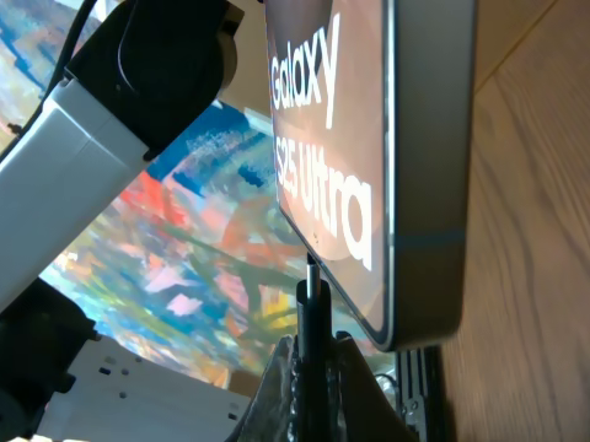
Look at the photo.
I'd like the distance from the camera to the spot at (x=487, y=215). Tell me briefly.
About 496 millimeters from the camera.
The spot at (x=315, y=424) or the spot at (x=171, y=113), which one's closer? Tell me briefly.
The spot at (x=315, y=424) sits closer.
Find the distance between the spot at (x=232, y=424) and the camera. Tell me briefly.
It's about 314 millimeters away.
Give me the range from the camera to the spot at (x=31, y=57). Tell me briefly.
Maybe 760 millimeters.
quick check: the spot at (x=54, y=370) or the spot at (x=499, y=118) closer to cam? Tell me briefly.
The closer one is the spot at (x=54, y=370).
Compute the norm of the vector from the spot at (x=315, y=424) to the spot at (x=31, y=57). Tell me briefly.
Estimated: 928 millimeters.
